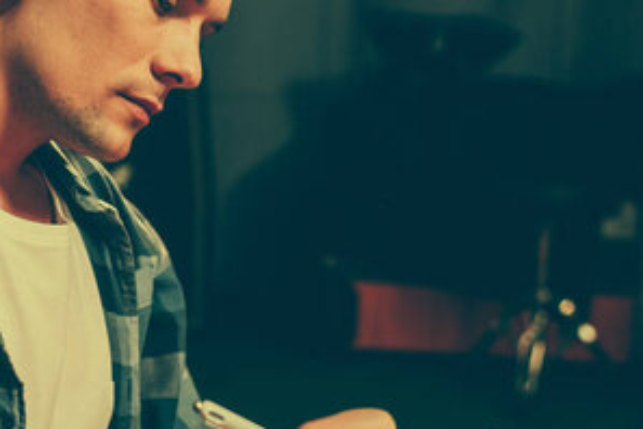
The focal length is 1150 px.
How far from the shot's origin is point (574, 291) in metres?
3.76

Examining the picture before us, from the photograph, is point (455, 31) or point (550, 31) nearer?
point (455, 31)

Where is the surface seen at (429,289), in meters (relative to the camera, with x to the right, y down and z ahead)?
(0.35, 0.25, 3.86)

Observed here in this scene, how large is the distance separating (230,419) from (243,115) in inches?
148

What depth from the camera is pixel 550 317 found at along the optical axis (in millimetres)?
3471

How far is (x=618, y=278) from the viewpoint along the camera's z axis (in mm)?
3850

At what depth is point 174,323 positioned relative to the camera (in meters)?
1.09

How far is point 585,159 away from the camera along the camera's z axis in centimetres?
360

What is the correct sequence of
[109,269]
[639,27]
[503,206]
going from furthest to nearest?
[639,27] → [503,206] → [109,269]

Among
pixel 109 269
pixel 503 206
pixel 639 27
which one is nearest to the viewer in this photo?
pixel 109 269

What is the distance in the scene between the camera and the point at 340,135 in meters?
4.16

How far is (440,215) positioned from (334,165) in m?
0.49

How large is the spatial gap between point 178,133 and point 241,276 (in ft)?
3.79

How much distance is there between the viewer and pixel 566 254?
3.72 meters

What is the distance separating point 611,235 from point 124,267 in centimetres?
303

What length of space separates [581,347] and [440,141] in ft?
2.62

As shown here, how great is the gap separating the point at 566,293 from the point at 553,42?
1278 millimetres

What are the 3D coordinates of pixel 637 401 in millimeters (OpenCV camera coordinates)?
(922, 551, 3498)

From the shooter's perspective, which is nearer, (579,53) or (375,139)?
(375,139)

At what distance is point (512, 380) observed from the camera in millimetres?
3612

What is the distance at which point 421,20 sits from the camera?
12.5ft

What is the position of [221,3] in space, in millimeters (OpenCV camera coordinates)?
(-85, -180, 979)
